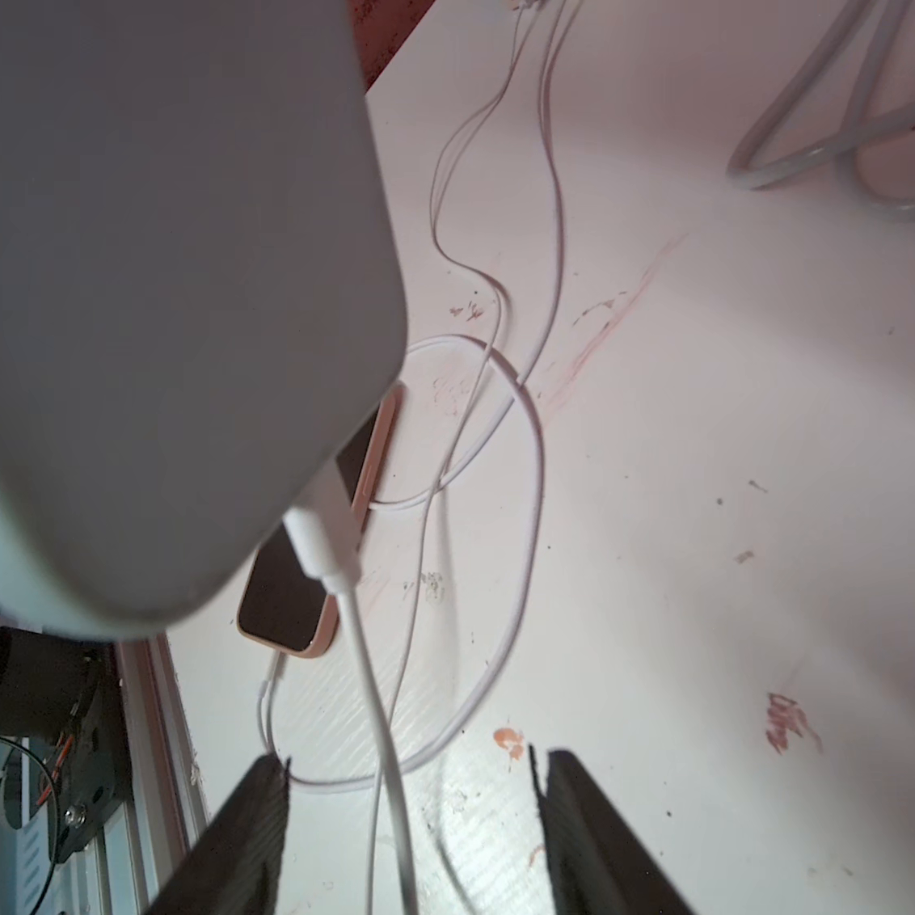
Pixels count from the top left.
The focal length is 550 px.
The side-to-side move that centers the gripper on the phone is 0.07 metres left.
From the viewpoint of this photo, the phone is 0.30 metres away.
